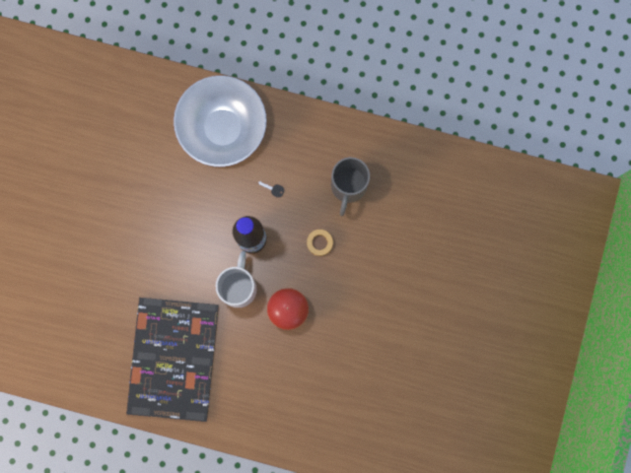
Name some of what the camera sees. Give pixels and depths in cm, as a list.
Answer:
- mug [349, 180]: 229.5 cm

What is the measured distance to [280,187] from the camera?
2.29m

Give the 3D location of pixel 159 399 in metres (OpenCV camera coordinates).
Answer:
(-0.310, 0.323, 2.238)

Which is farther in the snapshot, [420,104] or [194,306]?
[420,104]

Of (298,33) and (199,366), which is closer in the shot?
(199,366)

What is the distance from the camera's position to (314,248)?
2.27 meters

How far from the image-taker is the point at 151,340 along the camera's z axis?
88.62 inches

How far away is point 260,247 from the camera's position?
2238 mm

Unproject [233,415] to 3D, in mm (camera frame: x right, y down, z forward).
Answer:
(-164, 356, 2248)

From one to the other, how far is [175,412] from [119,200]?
44.3 cm

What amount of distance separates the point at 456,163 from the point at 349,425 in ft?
1.88

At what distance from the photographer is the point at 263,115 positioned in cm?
225.0

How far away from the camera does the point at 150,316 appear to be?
225.6cm

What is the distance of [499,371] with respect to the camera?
2.26 metres

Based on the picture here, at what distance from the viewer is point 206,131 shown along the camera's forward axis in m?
2.31

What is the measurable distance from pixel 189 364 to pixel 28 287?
36.4cm

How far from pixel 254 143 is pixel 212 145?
3.72 inches
